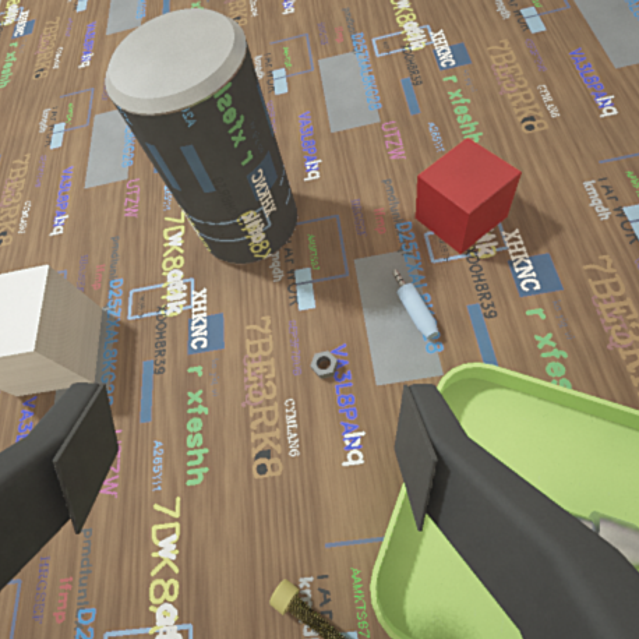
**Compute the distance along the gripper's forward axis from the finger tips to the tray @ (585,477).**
4.6 centimetres

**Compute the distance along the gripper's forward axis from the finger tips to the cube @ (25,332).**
11.3 centimetres

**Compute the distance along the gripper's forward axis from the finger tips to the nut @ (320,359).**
11.5 centimetres

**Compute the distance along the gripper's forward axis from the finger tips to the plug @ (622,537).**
1.5 centimetres

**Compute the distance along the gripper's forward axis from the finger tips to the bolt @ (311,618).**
1.5 centimetres

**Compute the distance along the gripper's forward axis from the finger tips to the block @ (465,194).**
14.3 centimetres

